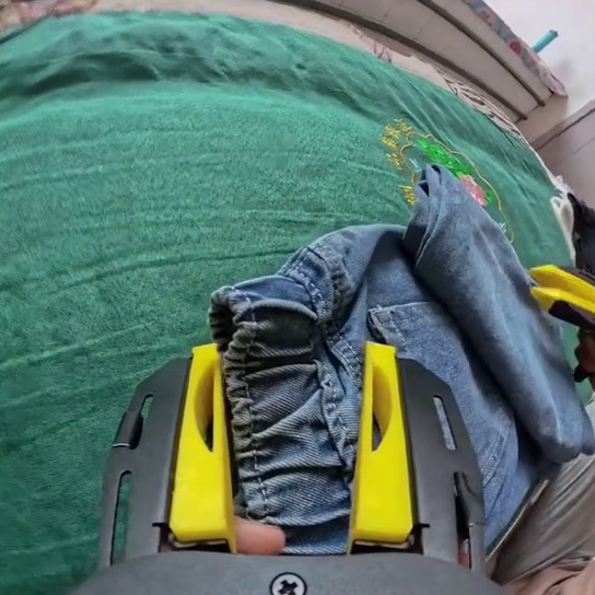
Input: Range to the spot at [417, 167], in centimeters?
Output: 51.4 cm
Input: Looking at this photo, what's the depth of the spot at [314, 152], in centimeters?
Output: 39.4 cm
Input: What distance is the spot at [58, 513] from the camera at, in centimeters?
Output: 14.0 cm
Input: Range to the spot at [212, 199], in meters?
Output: 0.297 m
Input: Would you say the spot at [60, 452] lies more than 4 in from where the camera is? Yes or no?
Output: yes
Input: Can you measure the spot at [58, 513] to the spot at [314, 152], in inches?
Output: 18.3 in
